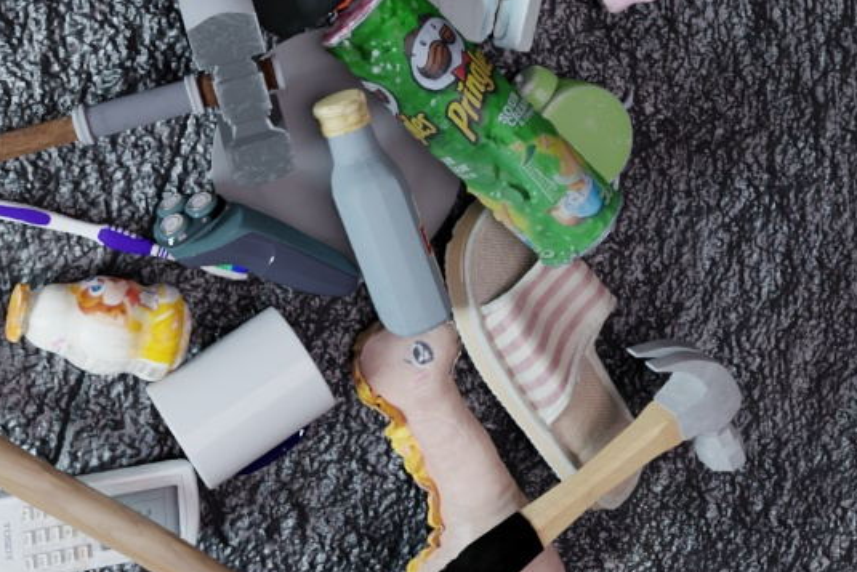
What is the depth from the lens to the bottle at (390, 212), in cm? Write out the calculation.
Edge pixels: (332, 94), (423, 332)
Physical span parallel to the image plane ~ 16.8 cm
Apparent span = sqrt((423 - 332)**2 + (332 - 94)**2) = 255 px
Focal length ~ 1470 px
Distance from the camera = focal length * physical span / apparent span = 1470 * 16.8 / 255 = 96.8 cm
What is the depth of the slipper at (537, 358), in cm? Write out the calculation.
Edge pixels: (461, 217), (623, 431)
Physical span parallel to the image plane ~ 19.2 cm
Apparent span = sqrt((623 - 461)**2 + (431 - 217)**2) = 268 px
Distance from the camera = focal length * physical span / apparent span = 1470 * 19.2 / 268 = 105.3 cm
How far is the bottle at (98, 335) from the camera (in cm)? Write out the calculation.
Edge pixels: (6, 311), (190, 337)
Physical span parallel to the image plane ~ 11.7 cm
Apparent span = sqrt((190 - 6)**2 + (337 - 311)**2) = 186 px
Distance from the camera = focal length * physical span / apparent span = 1470 * 11.7 / 186 = 92.5 cm
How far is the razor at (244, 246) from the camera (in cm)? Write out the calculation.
Edge pixels: (154, 221), (357, 268)
Physical span parallel to the image plane ~ 13.6 cm
Apparent span = sqrt((357 - 154)**2 + (268 - 221)**2) = 208 px
Distance from the camera = focal length * physical span / apparent span = 1470 * 13.6 / 208 = 96.1 cm
